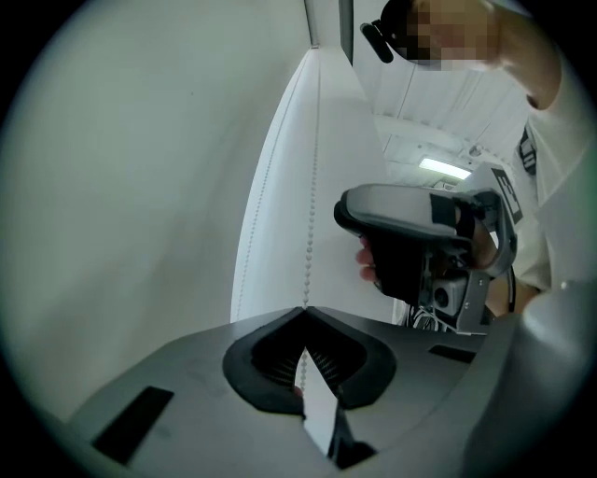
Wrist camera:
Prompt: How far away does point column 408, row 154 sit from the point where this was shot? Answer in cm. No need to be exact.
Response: Around 143 centimetres.

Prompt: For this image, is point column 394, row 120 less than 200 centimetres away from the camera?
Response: Yes.

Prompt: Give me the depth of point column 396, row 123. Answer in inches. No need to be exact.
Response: Around 42 inches.

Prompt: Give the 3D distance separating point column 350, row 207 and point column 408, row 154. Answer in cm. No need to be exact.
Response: Around 222 centimetres.

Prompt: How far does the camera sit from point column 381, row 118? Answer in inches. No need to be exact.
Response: Around 42 inches.

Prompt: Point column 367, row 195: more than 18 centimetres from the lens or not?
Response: No.

